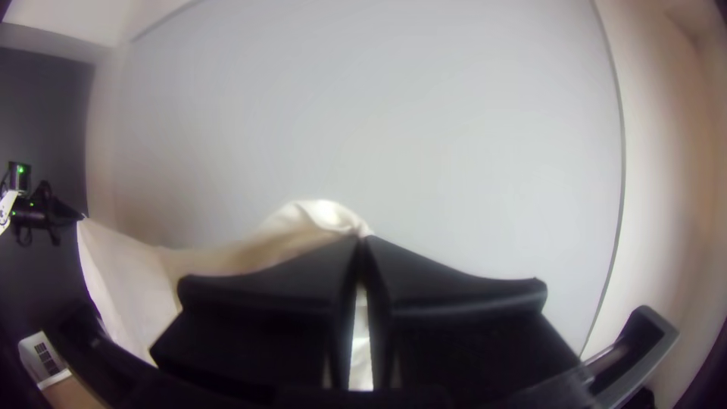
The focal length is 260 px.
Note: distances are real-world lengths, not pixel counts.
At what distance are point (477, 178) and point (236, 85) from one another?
22.01 inches

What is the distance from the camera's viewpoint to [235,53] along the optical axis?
0.535m

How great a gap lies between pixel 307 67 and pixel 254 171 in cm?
24.7

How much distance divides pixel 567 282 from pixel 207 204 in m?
0.870

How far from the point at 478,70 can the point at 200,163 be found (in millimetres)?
659

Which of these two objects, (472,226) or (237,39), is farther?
(237,39)

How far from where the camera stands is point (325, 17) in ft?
1.689

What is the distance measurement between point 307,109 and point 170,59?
51.4cm

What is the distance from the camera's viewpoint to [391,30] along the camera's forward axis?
1.634ft

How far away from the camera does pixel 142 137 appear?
56.3 centimetres

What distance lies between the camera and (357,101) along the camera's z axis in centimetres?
49.9

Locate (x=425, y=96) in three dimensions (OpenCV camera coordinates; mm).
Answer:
(119, -151, 484)

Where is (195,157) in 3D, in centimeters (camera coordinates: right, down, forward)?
(-41.1, -4.0, 53.6)

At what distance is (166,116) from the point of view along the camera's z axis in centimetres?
55.6

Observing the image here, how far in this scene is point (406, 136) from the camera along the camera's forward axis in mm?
486

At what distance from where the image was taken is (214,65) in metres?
0.541

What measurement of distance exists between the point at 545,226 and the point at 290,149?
0.559 metres

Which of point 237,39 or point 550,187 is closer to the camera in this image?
point 550,187

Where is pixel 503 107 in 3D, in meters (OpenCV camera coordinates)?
(0.283, -0.136, 0.466)

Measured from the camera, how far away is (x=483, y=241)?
0.458 meters
